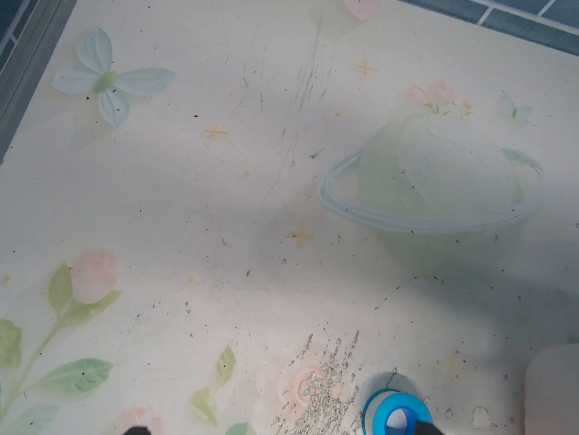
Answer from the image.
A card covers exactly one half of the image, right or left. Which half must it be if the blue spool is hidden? right
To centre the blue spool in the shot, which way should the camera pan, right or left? right
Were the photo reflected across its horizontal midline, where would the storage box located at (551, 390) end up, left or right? right
